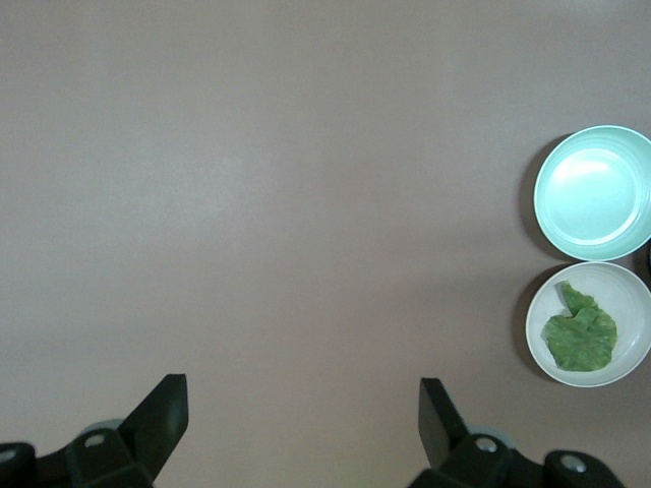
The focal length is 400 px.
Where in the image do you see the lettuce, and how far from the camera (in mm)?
(580,333), 612 mm

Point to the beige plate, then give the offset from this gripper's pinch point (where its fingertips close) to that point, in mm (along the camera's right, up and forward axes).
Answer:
(620, 290), offset (463, -3, 441)

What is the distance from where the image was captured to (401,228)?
60.8 cm

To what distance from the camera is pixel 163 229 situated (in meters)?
0.611

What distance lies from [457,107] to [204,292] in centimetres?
48.0

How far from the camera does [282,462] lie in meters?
0.652

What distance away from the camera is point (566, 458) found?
0.100 m

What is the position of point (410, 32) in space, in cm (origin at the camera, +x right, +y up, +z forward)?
(12.0, 31.8, 57.6)

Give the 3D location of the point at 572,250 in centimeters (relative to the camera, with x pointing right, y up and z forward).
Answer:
(36.5, -0.3, 58.6)

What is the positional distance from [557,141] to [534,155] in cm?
4.0

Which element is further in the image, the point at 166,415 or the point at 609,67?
the point at 609,67

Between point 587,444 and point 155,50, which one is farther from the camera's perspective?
point 587,444

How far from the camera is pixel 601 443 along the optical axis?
64.2 centimetres

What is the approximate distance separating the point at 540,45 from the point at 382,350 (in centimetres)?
51.7

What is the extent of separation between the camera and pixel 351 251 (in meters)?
0.612

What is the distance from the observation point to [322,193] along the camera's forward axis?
1.976 feet

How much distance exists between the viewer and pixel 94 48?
582 millimetres

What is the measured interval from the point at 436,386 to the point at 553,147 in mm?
580
